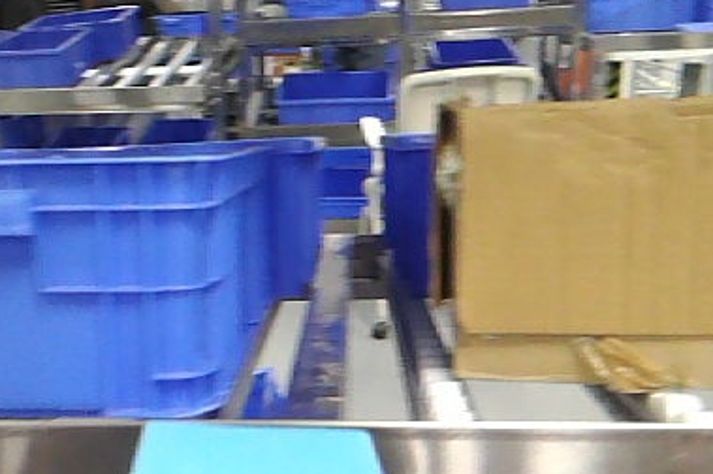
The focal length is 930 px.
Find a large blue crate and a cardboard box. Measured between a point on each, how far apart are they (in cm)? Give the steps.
Large blue crate: at (2, 286), depth ≈ 56.2 cm
Cardboard box: at (642, 224), depth ≈ 62.2 cm
Offset in the image plane ≈ 41.2 cm
Depth offset = 62.2 − 56.2 = 6.0 cm
Straight-line distance = √(offset in the image plane² + depth offset²) = √(41.2² + 6.0²) = 41.6 cm
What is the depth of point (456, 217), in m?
0.66
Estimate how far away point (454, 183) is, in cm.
65.6
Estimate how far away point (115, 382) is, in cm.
57.1
